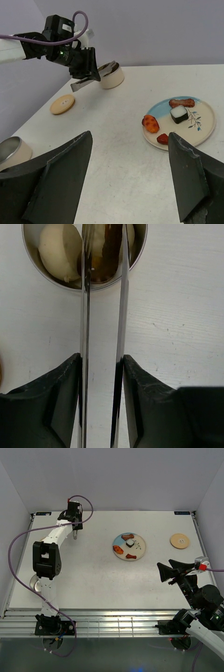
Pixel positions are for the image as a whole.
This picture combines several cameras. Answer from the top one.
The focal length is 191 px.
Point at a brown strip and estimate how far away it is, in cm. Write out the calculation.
Pixel: (181, 103)
Edge pixels: (168, 103), (194, 102)
Size in the image = sqrt((194 - 168)^2 + (103 - 102)^2) = 26 px
True size: about 7.8 cm
Distance from the camera = focal length * true size / size in the image = 191 * 7.8 / 26 = 57.3 cm
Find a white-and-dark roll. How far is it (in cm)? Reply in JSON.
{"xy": [180, 114], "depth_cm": 52.7}
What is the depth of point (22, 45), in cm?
43.9
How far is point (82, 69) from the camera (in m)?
0.59
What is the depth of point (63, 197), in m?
0.10
